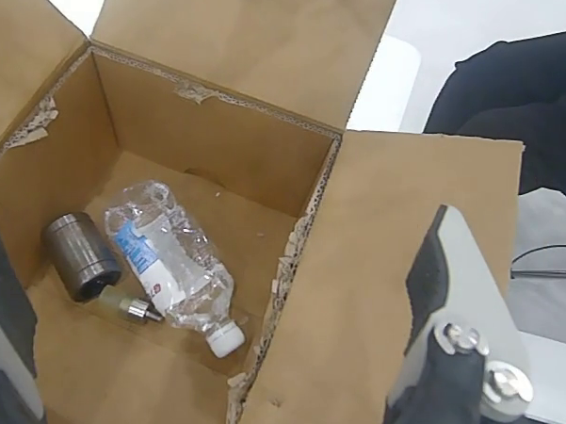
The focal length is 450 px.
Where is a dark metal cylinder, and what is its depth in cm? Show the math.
Pixel: (77, 249)
Edge pixels: (59, 218), (101, 291)
Apparent size = sqrt((101 - 59)**2 + (291 - 218)**2) = 84 px
Actual size ~ 7.9 cm
Depth = focal length * actual size / apparent size = 450 * 7.9 / 84 = 42.3 cm
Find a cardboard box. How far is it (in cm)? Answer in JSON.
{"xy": [219, 73], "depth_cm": 36.8}
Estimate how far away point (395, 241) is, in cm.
27.3
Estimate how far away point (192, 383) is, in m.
0.40
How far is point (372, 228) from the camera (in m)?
0.28
